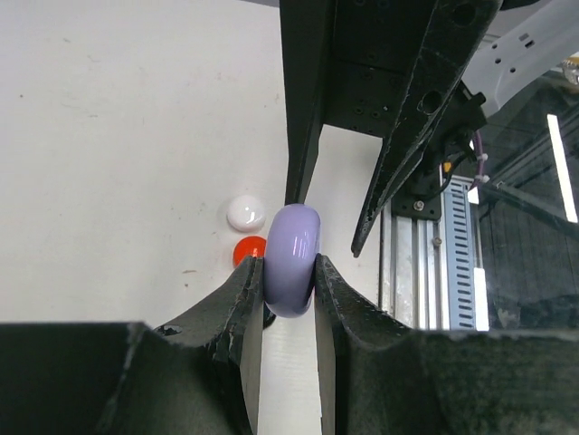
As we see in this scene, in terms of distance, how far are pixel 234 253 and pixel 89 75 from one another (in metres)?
0.350

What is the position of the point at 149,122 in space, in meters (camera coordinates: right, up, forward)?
(-0.197, 0.138, 0.495)

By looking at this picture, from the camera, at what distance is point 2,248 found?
405mm

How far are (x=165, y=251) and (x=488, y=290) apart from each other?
0.419 meters

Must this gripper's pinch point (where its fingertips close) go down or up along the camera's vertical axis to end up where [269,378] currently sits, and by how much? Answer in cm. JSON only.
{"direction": "down", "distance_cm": 15.5}

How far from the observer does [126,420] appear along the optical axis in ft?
0.118

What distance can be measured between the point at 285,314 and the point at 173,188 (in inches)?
14.21

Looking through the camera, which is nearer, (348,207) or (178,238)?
(178,238)

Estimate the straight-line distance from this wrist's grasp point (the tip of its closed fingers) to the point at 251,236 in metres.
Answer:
0.289

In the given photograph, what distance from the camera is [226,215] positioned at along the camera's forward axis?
17.96 inches

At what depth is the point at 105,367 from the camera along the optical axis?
32mm

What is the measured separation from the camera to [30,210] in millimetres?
427

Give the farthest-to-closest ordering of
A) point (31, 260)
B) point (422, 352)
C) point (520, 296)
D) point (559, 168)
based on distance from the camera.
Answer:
1. point (559, 168)
2. point (520, 296)
3. point (31, 260)
4. point (422, 352)

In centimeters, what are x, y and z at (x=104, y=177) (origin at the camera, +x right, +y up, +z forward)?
(-24.0, 5.7, 45.5)

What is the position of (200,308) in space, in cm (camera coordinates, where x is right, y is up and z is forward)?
(-2.3, -2.2, 9.0)

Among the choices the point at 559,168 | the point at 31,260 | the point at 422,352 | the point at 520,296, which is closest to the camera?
the point at 422,352

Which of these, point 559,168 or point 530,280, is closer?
point 530,280

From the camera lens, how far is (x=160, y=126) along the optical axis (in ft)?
1.623

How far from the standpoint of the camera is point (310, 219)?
0.151 m

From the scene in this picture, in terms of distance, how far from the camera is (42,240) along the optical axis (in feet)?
1.361

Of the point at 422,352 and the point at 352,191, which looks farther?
the point at 352,191

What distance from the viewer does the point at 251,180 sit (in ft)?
1.575

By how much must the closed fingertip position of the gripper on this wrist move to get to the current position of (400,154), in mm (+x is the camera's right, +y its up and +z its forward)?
(49, 48, 8)

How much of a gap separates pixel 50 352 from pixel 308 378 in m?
0.400

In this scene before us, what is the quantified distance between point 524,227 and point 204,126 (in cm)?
48.6

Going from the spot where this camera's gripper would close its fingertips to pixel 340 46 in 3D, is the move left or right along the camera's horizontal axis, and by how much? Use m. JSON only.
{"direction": "right", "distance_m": 0.024}

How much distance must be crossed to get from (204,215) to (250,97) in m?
0.203
